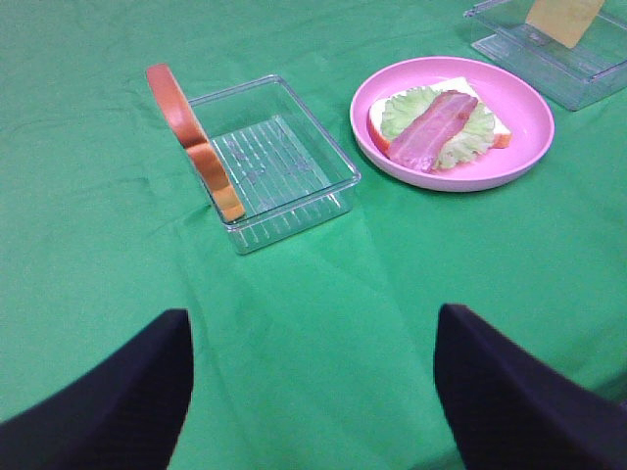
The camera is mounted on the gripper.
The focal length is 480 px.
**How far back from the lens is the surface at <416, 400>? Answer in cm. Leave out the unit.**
35

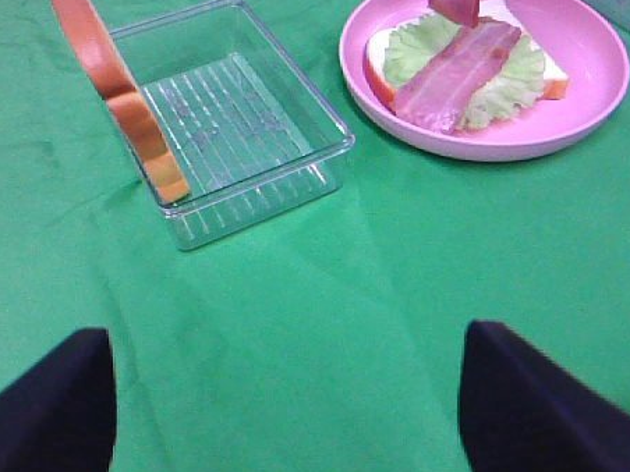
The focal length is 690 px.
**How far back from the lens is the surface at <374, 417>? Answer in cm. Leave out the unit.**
38

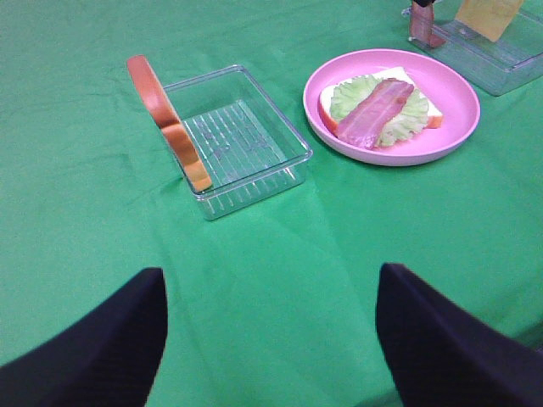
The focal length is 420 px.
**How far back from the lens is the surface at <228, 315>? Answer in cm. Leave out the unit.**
38

